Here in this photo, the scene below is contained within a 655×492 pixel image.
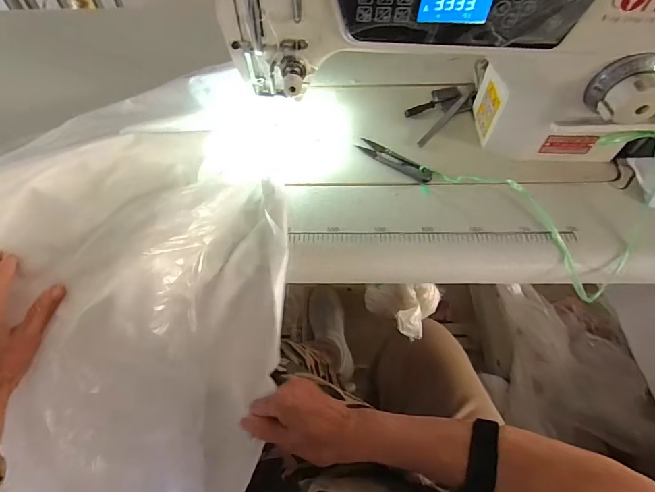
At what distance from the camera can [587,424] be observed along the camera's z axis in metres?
0.864

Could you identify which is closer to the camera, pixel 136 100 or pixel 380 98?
pixel 136 100

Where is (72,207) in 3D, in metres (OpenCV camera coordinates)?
(-0.245, -0.037, 0.360)

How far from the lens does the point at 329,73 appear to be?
0.543m

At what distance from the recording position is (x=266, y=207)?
0.405 m

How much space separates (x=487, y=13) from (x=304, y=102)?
244 millimetres

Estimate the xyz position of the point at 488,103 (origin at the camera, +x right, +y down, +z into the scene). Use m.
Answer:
(0.185, -0.164, 0.453)

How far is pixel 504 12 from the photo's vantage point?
320mm

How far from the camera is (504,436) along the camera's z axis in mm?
342

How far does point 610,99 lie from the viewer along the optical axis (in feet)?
1.213

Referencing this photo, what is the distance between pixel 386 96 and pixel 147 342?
418mm

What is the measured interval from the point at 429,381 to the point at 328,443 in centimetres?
20.4

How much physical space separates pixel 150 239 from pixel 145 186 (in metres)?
0.063

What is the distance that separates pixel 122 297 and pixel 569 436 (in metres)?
0.968

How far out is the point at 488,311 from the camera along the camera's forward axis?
3.270 feet

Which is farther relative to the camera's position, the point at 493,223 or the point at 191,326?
the point at 493,223

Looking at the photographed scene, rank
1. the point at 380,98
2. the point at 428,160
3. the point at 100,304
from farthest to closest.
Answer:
the point at 380,98 > the point at 428,160 > the point at 100,304

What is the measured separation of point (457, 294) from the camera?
3.442ft

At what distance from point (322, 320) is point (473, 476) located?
1.862 ft

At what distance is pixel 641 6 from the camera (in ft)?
1.050

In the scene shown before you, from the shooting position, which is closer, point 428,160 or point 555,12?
point 555,12

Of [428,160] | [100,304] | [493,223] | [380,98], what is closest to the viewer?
[100,304]

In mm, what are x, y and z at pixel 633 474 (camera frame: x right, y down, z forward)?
(229, 171, 307)
